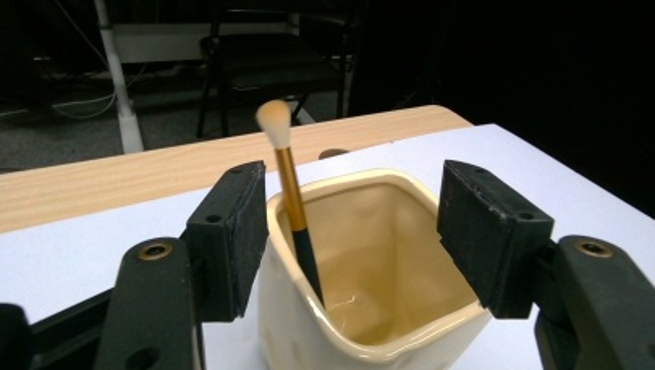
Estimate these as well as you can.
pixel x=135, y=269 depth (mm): 66
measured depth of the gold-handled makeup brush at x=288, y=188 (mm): 143
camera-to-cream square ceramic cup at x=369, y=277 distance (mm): 213
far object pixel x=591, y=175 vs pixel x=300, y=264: pixel x=591, y=175
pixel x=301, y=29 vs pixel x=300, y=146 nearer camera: pixel x=300, y=146
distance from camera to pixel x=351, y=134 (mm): 449
